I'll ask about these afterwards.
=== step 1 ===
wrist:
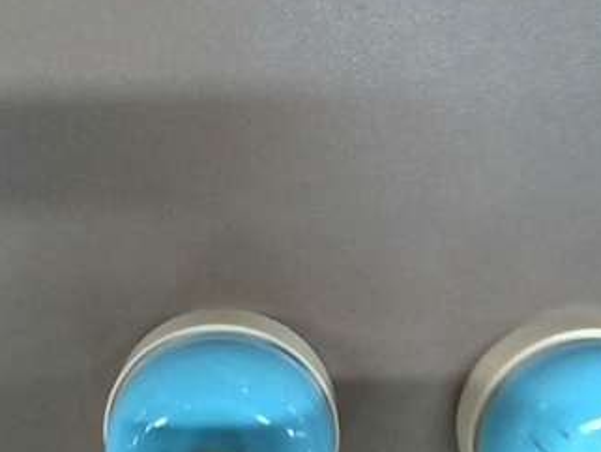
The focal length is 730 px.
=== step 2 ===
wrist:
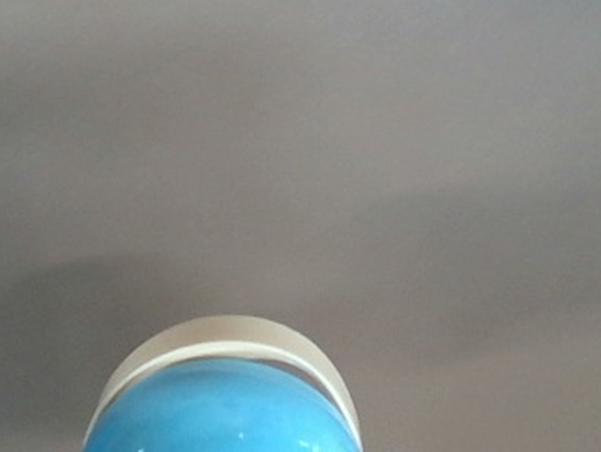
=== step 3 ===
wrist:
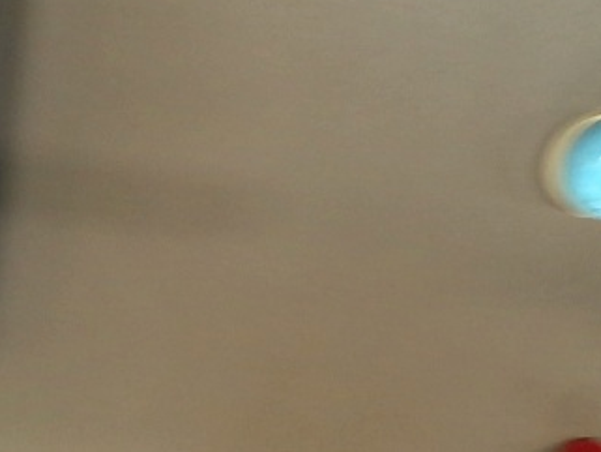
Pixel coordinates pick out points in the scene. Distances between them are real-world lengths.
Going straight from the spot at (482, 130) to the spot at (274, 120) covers 5 inches.
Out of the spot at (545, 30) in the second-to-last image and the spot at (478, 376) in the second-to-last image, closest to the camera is the spot at (545, 30) in the second-to-last image.
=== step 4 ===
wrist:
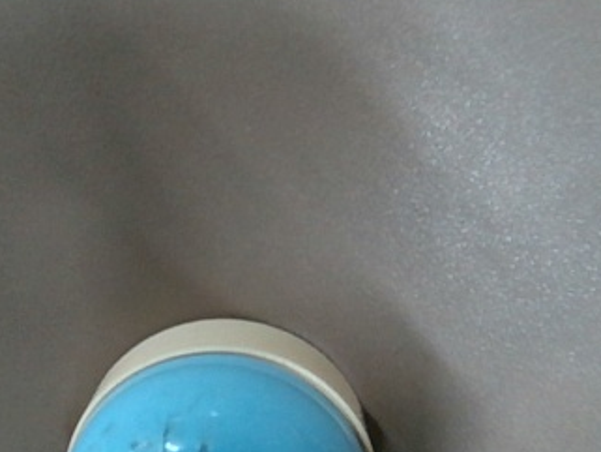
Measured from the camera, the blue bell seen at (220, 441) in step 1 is 7 inches away.
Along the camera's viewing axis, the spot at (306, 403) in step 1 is 7 inches out.
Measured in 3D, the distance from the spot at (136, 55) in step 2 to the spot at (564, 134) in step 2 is 6 inches.
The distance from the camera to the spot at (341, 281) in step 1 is 8 inches.
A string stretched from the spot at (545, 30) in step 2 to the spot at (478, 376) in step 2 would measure 5 inches.
